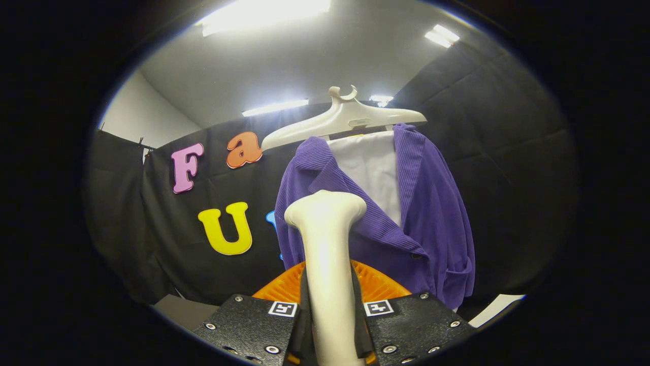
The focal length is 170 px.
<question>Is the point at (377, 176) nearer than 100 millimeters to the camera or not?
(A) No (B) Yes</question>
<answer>A</answer>
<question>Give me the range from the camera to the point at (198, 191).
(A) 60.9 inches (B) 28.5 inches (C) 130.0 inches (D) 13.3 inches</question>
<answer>B</answer>
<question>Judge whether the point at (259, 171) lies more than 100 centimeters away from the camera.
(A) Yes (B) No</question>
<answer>B</answer>
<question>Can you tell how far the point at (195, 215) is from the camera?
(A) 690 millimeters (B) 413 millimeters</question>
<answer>A</answer>
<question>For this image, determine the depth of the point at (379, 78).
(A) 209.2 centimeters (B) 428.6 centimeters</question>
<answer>A</answer>
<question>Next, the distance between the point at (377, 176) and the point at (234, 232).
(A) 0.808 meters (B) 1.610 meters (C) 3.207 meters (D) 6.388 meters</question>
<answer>A</answer>
